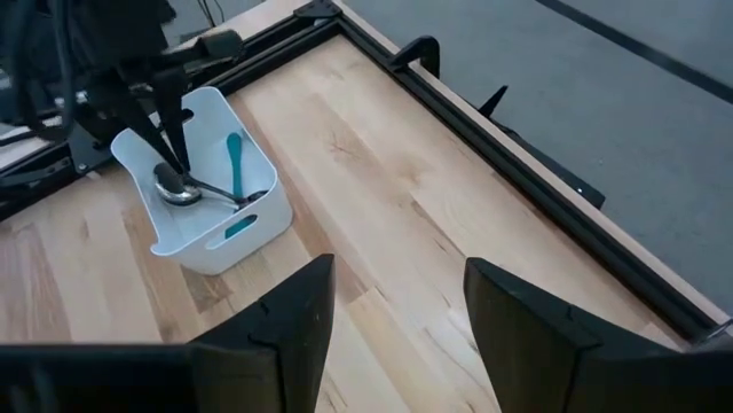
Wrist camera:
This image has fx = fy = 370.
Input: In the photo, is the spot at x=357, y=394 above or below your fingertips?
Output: The spot at x=357, y=394 appears below the fingertips in the photo.
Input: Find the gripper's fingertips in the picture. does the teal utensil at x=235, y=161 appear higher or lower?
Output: In the picture, the teal utensil at x=235, y=161 appears higher than the gripper's fingertips.
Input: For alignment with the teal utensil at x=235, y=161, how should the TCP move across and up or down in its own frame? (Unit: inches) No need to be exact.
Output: The alignment correction needed for the teal utensil at x=235, y=161 in the end effector's frame is 7 inches to the left and 2 inches down.
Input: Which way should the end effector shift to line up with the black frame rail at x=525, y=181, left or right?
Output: From what I can see, right.
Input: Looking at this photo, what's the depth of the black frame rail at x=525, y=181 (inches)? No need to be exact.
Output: That's 16 inches.
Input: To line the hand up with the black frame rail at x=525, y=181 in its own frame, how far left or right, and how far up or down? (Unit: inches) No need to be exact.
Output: It's 6 inches to the right and 2 inches down.
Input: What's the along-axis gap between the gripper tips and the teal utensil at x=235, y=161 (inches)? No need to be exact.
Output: About 14 inches.
